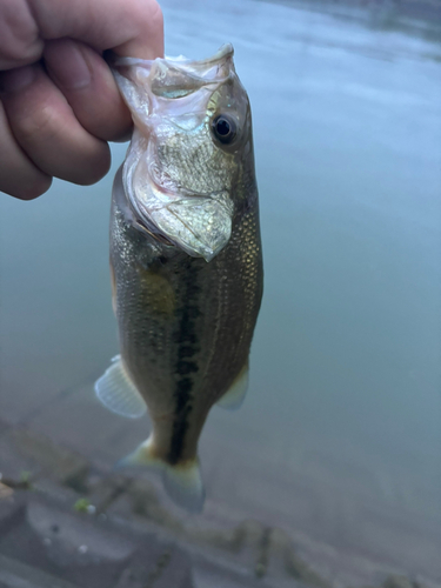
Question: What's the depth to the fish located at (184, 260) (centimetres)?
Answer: 20.0 cm

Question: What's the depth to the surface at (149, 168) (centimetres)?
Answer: 19.0 cm

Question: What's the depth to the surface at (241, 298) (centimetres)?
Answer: 21.1 cm

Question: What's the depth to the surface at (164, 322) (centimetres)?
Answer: 21.5 cm

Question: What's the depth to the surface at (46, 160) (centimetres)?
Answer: 19.9 cm

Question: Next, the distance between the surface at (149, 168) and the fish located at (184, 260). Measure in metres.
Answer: 0.034 m

